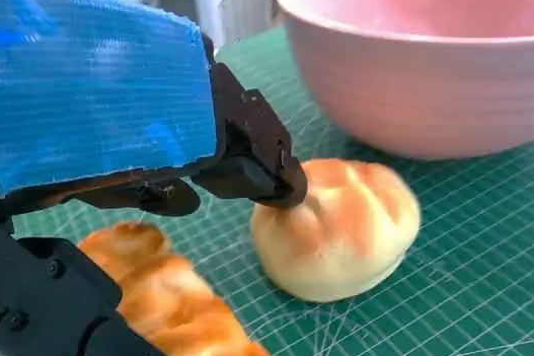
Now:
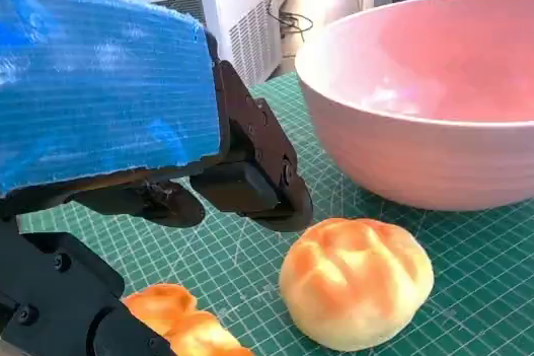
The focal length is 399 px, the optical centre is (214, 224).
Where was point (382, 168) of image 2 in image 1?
[369, 104]
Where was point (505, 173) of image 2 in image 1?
[505, 105]
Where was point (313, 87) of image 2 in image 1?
[296, 12]
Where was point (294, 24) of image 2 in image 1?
hidden
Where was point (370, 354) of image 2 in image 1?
[349, 306]
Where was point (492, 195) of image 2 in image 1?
[490, 133]
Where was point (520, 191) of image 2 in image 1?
[520, 129]
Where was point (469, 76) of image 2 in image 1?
[468, 19]
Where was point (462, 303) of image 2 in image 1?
[452, 254]
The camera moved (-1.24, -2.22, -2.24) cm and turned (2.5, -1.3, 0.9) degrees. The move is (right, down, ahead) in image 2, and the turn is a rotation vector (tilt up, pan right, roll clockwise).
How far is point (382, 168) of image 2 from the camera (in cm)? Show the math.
Match in image 1: (369, 104)
Lens distortion: small
With the camera's turn undone = (369, 104) rotated by (-2.5, 1.3, -0.9) degrees = (376, 119)
Disparity in y = 119 - 168 = -49 px
Pixels from centre = 119 - 224 = -105 px
Depth = (focal length * move down - pixels from centre * move ahead) / disparity = (399 * (-2.22) - (-105) * (-2.24)) / (-49) = (-885.78 - 235.2) / (-49) = -1120.98 / (-49) = 22.9 cm
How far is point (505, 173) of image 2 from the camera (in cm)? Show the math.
Match in image 1: (505, 105)
Lens distortion: small
With the camera's turn undone = (505, 105) rotated by (-2.5, 1.3, -0.9) degrees = (514, 117)
Disparity in y = 117 - 173 = -56 px
Pixels from centre = 117 - 224 = -107 px
Depth = (focal length * move down - pixels from centre * move ahead) / disparity = (399 * (-2.22) - (-107) * (-2.24)) / (-56) = (-885.78 - 239.68) / (-56) = -1125.46 / (-56) = 20.1 cm
